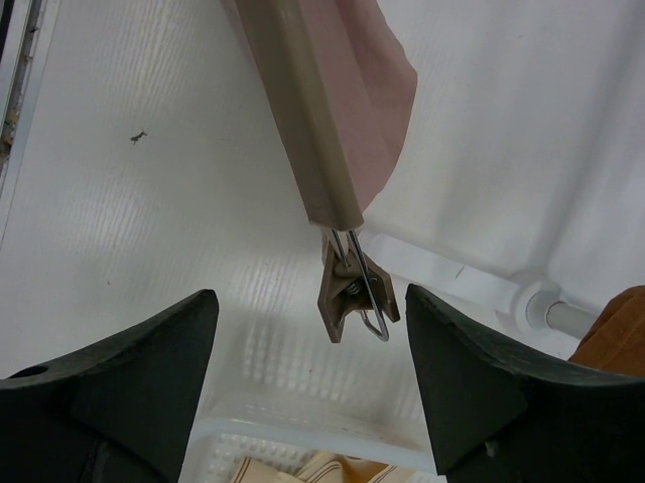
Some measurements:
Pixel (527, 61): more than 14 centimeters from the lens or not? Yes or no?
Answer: yes
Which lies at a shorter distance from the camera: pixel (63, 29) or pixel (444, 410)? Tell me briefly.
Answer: Weighing pixel (63, 29) against pixel (444, 410) for camera distance, the nearer is pixel (444, 410).
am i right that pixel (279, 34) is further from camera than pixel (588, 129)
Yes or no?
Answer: no
